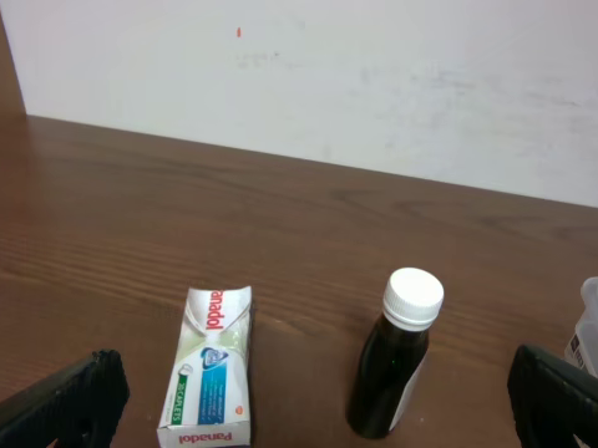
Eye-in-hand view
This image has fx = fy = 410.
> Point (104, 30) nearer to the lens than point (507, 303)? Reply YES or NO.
NO
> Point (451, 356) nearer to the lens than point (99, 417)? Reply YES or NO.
NO
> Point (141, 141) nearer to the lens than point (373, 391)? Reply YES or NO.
NO
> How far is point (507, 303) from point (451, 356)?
around 4.2 inches
